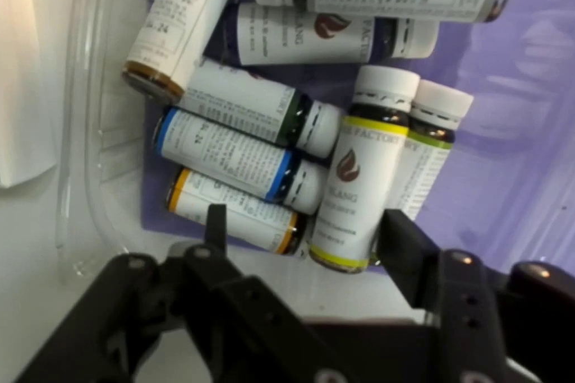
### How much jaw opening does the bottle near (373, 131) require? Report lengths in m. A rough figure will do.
roughly 0.02 metres

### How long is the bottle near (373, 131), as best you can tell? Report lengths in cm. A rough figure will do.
roughly 8 centimetres

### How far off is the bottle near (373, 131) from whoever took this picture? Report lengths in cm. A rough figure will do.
roughly 15 centimetres

